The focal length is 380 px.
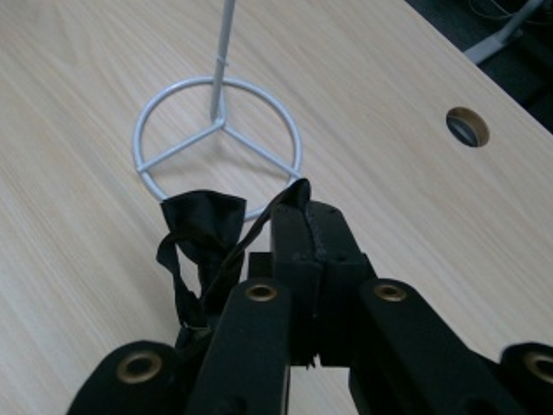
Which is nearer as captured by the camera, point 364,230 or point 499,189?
point 364,230

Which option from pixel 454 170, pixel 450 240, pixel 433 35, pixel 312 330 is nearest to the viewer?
pixel 312 330

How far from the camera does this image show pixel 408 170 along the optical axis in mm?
347

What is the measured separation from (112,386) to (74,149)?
0.271m

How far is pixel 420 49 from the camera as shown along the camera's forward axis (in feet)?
1.372

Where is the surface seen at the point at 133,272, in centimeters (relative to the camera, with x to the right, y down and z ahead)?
(-9.7, 4.4, 25.6)

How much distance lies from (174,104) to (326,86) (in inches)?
5.69

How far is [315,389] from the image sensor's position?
0.254m

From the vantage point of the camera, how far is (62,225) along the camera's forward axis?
0.847 ft

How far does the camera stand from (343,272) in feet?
0.264

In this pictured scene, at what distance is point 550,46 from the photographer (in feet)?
5.014

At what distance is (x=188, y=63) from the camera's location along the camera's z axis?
1.110ft

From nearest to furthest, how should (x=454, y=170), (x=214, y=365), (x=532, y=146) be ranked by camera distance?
(x=214, y=365)
(x=454, y=170)
(x=532, y=146)

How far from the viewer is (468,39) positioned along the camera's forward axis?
144.3cm

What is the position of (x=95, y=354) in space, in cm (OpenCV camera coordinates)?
(-11.2, 9.1, 23.1)

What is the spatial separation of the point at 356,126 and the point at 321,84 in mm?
54

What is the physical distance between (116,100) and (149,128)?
0.037m

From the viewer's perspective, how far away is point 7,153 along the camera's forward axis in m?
0.269

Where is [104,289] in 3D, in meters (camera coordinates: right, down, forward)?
(-0.114, 0.054, 0.247)

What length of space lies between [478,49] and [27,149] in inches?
60.50

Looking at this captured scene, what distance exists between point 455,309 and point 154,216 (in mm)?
243

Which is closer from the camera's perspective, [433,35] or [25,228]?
[25,228]

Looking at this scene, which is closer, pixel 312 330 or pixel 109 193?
pixel 312 330
